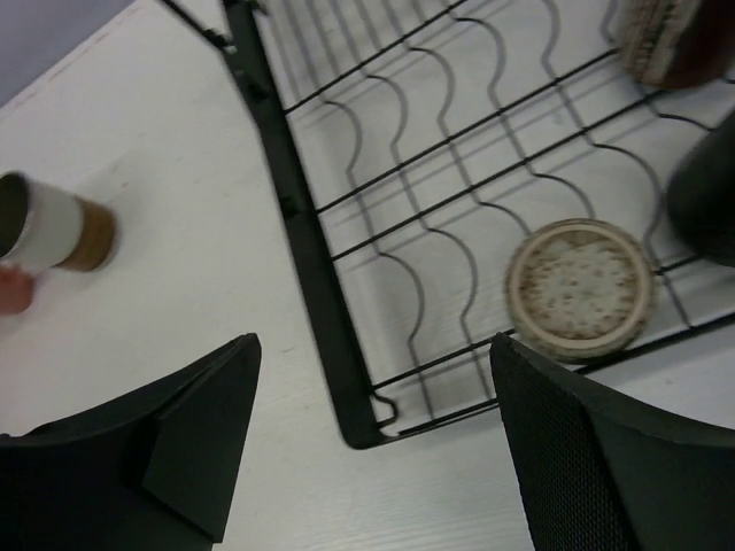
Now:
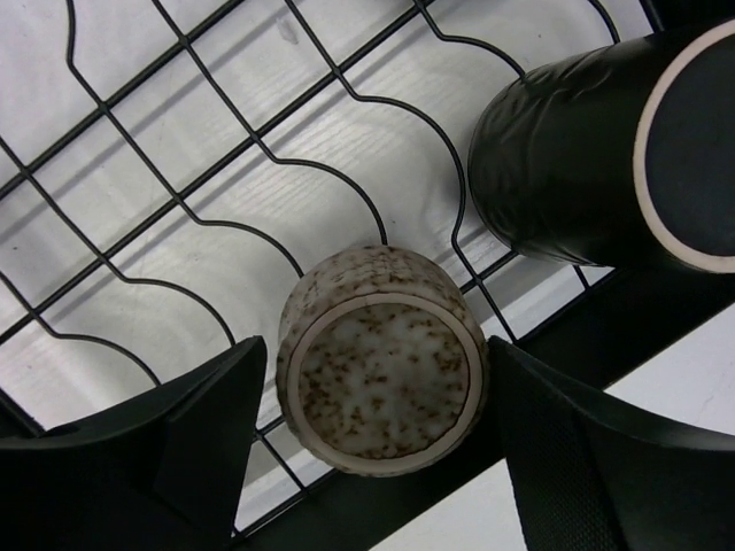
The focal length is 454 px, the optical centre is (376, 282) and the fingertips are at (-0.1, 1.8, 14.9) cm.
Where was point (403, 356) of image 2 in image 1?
[591, 270]
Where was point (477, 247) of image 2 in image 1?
[665, 250]
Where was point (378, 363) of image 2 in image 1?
[573, 272]
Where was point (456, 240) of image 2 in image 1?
[648, 240]
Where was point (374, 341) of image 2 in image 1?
[574, 256]
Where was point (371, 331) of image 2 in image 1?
[573, 249]
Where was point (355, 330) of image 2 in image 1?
[563, 247]
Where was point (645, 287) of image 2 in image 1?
out of view
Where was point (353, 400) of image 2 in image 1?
[551, 293]
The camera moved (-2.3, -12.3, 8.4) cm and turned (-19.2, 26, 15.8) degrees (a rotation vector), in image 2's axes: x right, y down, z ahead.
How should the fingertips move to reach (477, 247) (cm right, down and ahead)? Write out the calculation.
In image 1: (665, 250)
Lens distortion: small
Corrected for the turn = (665, 250) rotated by (19.2, -26, -15.8) degrees = (405, 56)
Disparity in y = 56 - 247 = -191 px
Pixels from centre = 56 - 282 = -226 px
Depth = (focal length × move down - pixels from centre × move ahead) / disparity = (454 × (-12.3) - (-226) × 8.4) / (-191) = (-5584.2 - (-1898.4)) / (-191) = -3685.8 / (-191) = 19.3 cm
Right of the camera = (x - centre x) × depth / focal length = (477 - 376) × 19.3 / 454 = 4.3 cm
Down from the camera = (y - centre y) × depth / focal length = (247 - 282) × 19.3 / 454 = -1.5 cm
From the fingertips = (right, down, depth) - fingertips = (4.3, -1.5, 19.3) - (-0.1, 1.8, 14.9) = (4.4, -3.3, 4.4) cm
Between the fingers? no
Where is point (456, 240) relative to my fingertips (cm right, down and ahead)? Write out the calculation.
In image 1: (648, 240)
Lens distortion: small
Corrected for the turn = (648, 240) rotated by (19.2, -26, -15.8) degrees = (390, 48)
Disparity in y = 48 - 240 = -192 px
Pixels from centre = 48 - 282 = -234 px
Depth = (focal length × move down - pixels from centre × move ahead) / disparity = (454 × (-12.3) - (-234) × 8.4) / (-192) = (-5584.2 - (-1965.6)) / (-192) = -3618.6 / (-192) = 18.8 cm
Right of the camera = (x - centre x) × depth / focal length = (456 - 376) × 18.8 / 454 = 3.3 cm
Down from the camera = (y - centre y) × depth / focal length = (240 - 282) × 18.8 / 454 = -1.7 cm
From the fingertips = (right, down, depth) - fingertips = (3.3, -1.7, 18.8) - (-0.1, 1.8, 14.9) = (3.4, -3.5, 3.9) cm
Between the fingers? no
